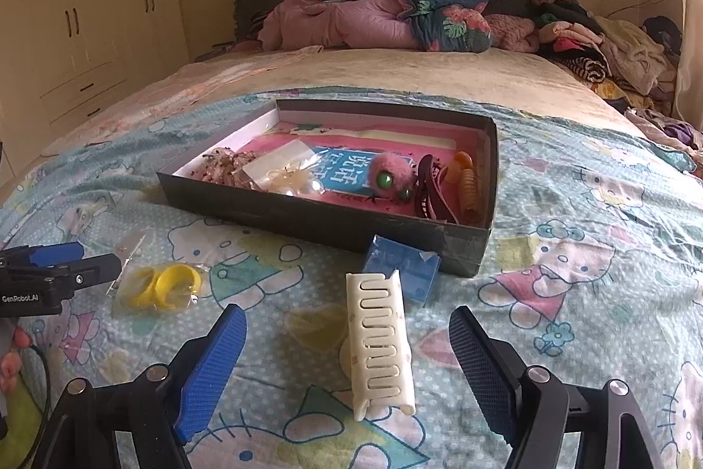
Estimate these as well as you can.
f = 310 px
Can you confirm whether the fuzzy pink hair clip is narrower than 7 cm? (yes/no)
Yes

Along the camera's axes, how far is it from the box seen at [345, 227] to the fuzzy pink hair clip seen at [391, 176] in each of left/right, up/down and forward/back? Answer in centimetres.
3.6 cm right, 4.1 cm up, 4.0 cm forward

